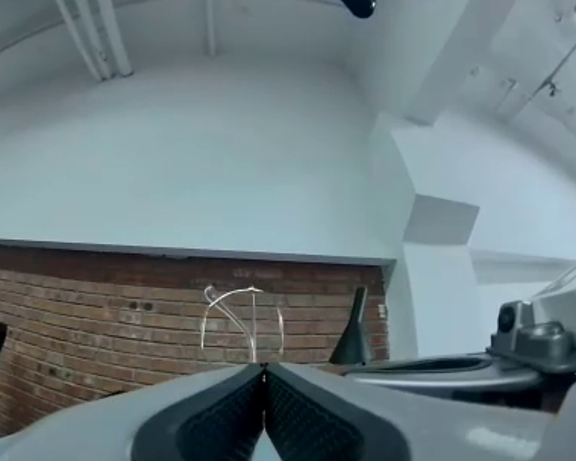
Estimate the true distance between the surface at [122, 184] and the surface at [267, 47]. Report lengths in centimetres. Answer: ~157.3cm
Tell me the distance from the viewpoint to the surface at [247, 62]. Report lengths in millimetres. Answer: ~1571mm
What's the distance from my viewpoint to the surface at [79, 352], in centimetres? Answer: ~68.0cm
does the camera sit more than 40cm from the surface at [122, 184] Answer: yes
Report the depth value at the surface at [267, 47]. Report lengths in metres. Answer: ~1.624m
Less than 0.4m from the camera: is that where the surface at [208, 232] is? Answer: no
